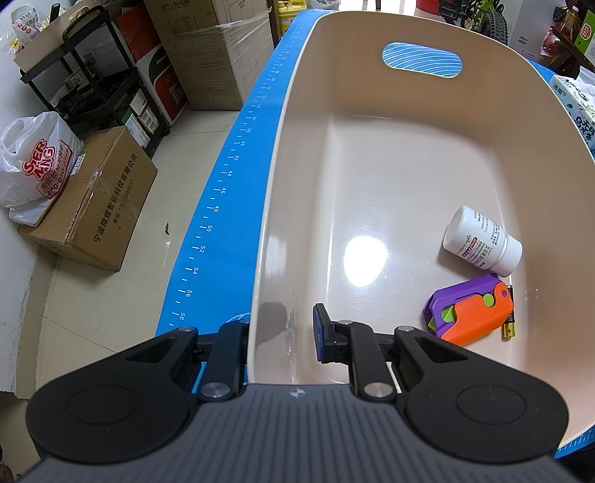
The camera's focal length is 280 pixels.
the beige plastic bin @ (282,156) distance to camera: 0.115 m
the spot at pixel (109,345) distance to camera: 0.636 m
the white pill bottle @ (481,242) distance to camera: 0.175 m
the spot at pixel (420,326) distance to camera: 0.186 m
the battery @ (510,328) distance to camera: 0.169 m
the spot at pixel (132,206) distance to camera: 0.753 m
